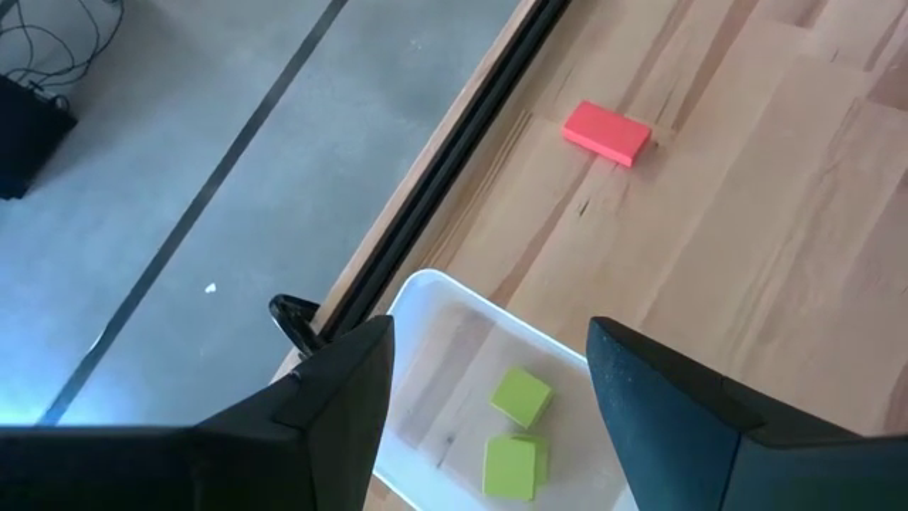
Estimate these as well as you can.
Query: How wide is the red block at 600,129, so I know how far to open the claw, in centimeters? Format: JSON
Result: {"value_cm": 3}
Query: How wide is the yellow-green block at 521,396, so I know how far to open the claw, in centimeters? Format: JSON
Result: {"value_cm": 3}
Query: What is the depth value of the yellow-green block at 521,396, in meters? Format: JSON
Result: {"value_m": 0.30}
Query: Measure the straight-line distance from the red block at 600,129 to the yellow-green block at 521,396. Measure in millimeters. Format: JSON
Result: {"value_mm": 208}
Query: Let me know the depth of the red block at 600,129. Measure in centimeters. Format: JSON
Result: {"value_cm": 35}
